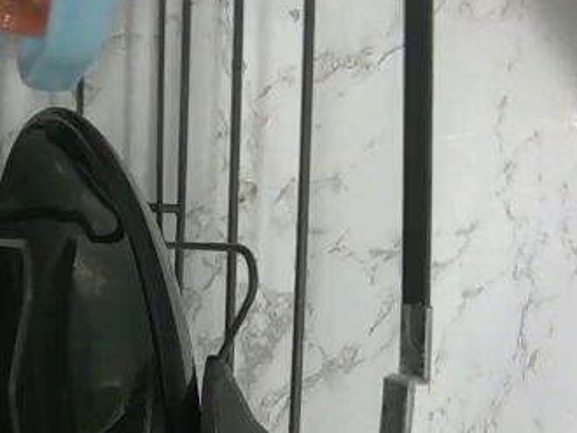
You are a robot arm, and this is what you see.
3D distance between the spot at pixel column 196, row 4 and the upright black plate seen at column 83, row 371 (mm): 168
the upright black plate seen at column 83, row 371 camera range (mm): 177
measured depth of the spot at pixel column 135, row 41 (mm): 269
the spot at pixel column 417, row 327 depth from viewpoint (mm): 193
